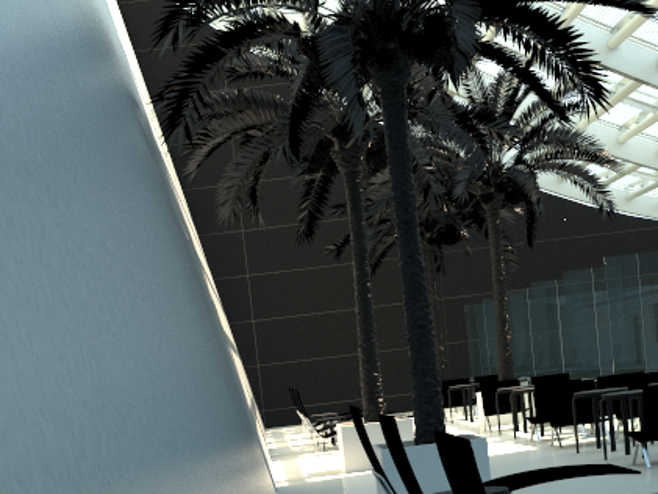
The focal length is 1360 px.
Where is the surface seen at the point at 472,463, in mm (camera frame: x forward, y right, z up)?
(4805, 512, -757)

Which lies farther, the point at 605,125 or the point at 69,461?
the point at 605,125

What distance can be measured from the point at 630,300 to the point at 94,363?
20.3 meters

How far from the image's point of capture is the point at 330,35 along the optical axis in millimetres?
12546

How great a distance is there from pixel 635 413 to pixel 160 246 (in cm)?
1450

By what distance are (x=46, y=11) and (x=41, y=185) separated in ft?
5.93

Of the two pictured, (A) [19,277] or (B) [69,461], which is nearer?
(B) [69,461]

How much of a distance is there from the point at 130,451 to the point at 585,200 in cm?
3697

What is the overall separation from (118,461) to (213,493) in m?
1.81

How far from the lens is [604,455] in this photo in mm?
16255

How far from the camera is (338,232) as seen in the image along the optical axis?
38248 mm

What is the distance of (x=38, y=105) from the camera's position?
96.9 inches

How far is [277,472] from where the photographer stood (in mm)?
20197

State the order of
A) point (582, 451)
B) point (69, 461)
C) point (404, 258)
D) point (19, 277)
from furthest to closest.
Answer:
point (582, 451)
point (404, 258)
point (19, 277)
point (69, 461)

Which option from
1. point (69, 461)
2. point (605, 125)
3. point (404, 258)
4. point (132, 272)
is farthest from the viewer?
point (605, 125)

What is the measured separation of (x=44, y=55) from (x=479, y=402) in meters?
24.4

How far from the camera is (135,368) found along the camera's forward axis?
97.9 inches

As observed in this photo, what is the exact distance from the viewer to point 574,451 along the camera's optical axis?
18107 millimetres

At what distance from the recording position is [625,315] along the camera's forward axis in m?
21.5

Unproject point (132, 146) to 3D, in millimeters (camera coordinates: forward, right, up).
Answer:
(7059, -988, 488)

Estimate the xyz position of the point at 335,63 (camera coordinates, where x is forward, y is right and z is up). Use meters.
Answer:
(12.21, 0.04, 1.51)

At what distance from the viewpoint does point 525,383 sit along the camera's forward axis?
29.9m

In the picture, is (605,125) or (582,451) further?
(605,125)
